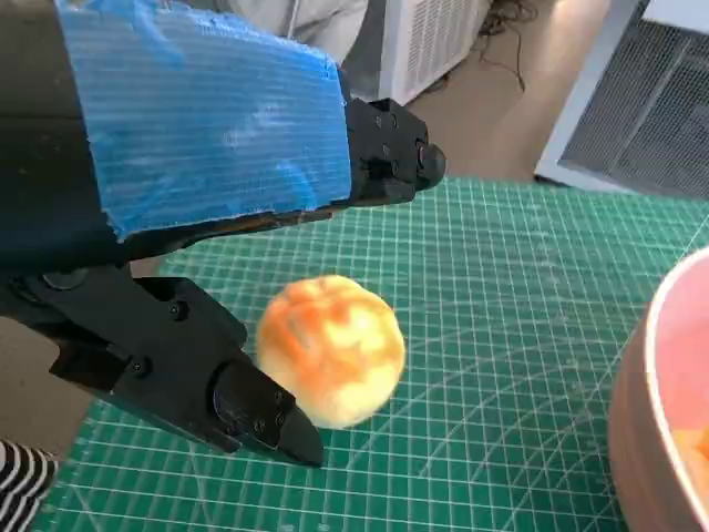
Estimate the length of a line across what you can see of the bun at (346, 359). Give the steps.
Real span ≈ 7.6 cm
Opposite edges: (281, 291), (386, 401)
Span in pixels = √((386 − 281)² + (401 − 291)²) = 152 px
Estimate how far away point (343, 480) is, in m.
0.203
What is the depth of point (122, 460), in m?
0.203
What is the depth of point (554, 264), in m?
0.297
